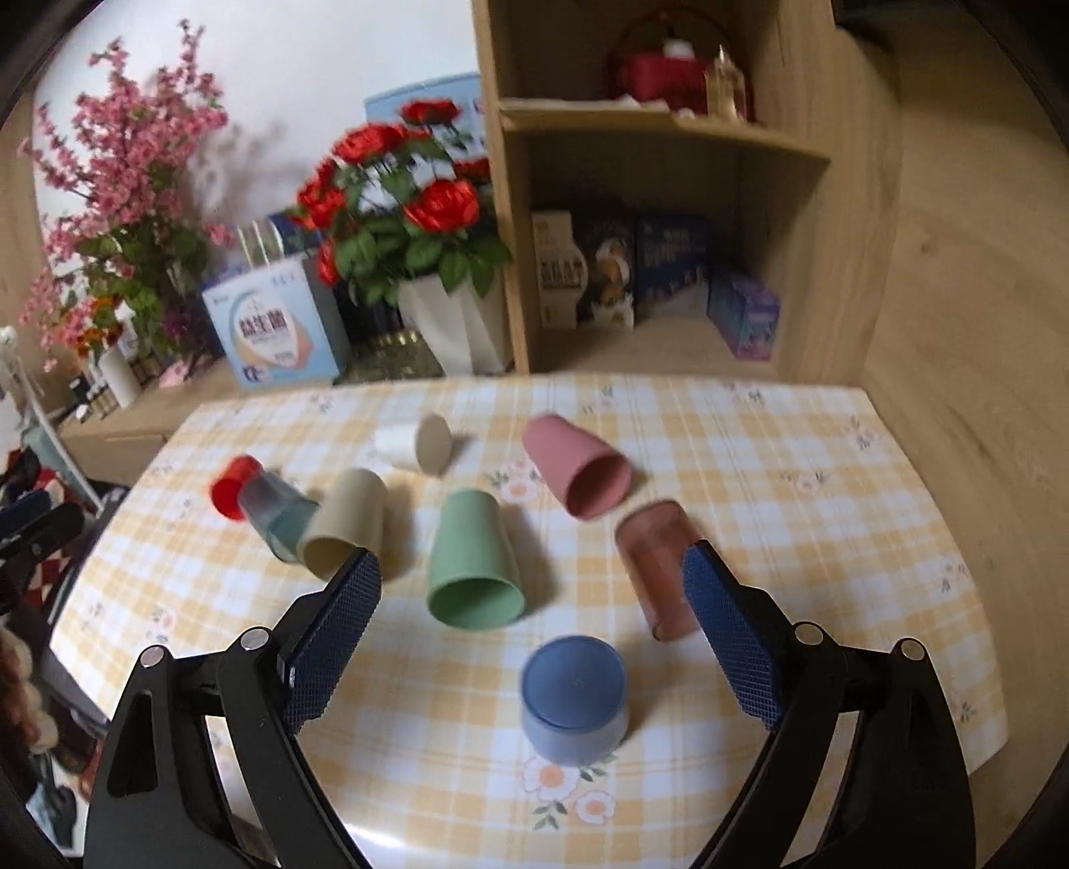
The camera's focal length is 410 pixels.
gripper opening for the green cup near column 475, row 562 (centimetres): 6.5
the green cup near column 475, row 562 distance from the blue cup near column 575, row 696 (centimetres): 12.7
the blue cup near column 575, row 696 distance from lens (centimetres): 17.0
